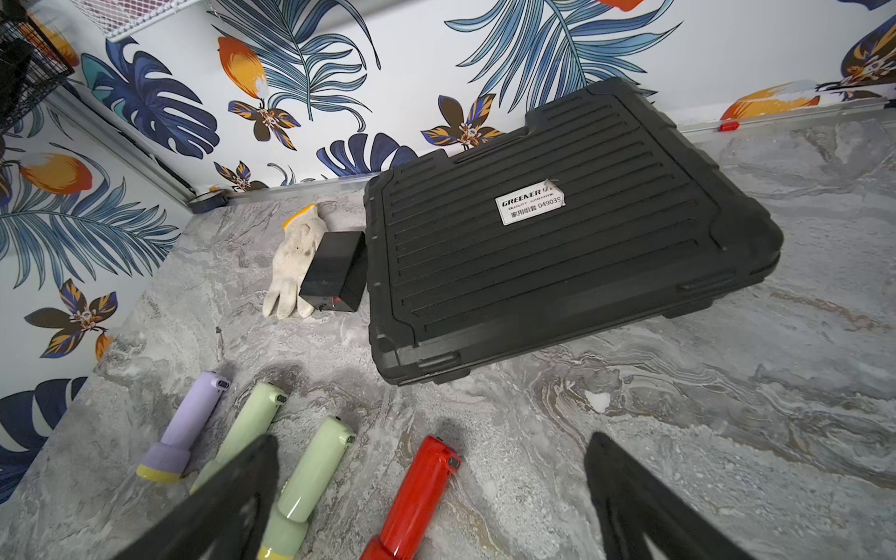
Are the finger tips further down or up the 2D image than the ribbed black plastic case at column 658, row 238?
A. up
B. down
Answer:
B
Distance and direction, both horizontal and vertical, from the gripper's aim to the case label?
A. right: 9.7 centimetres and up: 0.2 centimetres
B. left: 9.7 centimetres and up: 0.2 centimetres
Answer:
A
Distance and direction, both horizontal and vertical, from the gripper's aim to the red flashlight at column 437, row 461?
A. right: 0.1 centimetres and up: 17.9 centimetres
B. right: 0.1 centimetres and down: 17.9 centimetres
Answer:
B
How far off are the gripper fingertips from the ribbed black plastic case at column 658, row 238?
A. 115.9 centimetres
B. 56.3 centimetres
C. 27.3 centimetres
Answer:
C
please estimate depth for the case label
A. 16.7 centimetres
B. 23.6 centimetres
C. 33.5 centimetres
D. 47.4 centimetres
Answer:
C
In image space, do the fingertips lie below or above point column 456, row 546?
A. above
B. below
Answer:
A
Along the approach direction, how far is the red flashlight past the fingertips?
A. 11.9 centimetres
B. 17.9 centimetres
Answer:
A
